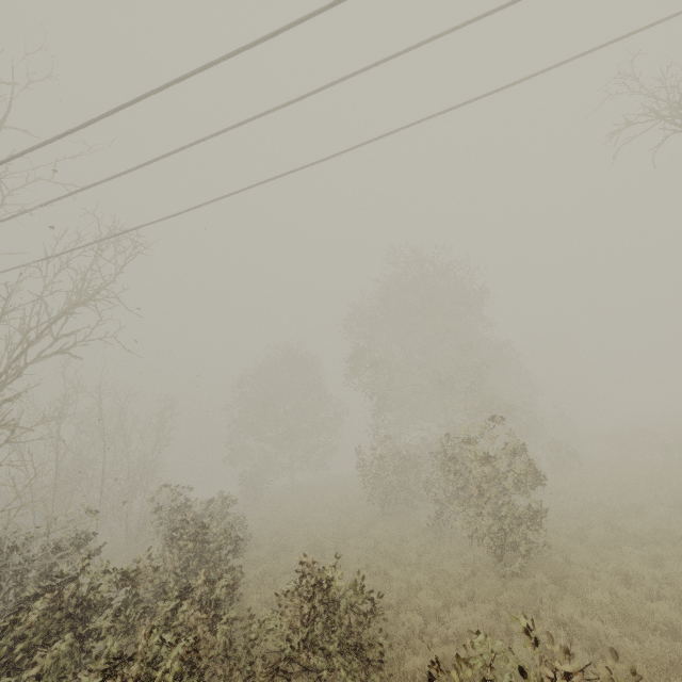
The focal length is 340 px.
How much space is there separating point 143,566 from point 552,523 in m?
13.1

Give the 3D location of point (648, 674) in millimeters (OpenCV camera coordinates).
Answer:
(4455, 4826, 4941)

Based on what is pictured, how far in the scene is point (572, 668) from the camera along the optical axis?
285 cm

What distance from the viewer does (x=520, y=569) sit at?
8.72 m

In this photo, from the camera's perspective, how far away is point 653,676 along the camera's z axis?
525 cm

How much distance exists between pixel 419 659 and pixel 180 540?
633cm

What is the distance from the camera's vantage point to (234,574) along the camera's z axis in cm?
1008

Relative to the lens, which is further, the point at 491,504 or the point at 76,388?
the point at 76,388

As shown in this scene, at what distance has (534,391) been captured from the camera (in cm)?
3056

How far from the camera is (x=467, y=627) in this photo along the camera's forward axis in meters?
7.25

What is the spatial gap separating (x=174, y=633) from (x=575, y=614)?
781 centimetres

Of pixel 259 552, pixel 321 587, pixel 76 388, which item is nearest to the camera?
pixel 321 587

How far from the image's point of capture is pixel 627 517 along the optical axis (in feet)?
40.3

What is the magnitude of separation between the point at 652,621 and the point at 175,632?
29.7ft

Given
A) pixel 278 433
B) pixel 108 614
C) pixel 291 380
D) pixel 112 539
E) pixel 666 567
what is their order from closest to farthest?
1. pixel 108 614
2. pixel 666 567
3. pixel 112 539
4. pixel 278 433
5. pixel 291 380

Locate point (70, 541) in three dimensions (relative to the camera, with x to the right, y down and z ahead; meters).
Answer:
(-6.91, 5.14, 8.73)

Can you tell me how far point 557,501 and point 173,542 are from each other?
15817 millimetres

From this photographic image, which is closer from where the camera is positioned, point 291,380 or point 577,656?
point 577,656

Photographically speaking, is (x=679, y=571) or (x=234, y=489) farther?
(x=234, y=489)

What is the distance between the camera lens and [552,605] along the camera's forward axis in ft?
23.9

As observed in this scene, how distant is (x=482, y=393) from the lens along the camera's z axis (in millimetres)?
21609
